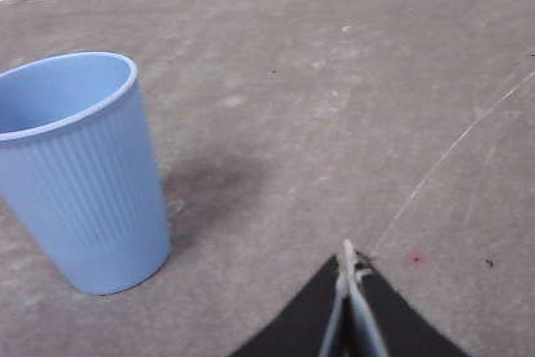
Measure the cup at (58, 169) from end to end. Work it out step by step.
True size ~ 12.5 cm
Endpoints: (36, 61), (84, 291)
Size in pixels = sqrt((84 - 36)**2 + (291 - 61)**2) = 235 px
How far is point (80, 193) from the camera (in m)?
0.267
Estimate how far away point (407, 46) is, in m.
0.524
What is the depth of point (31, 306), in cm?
30.4
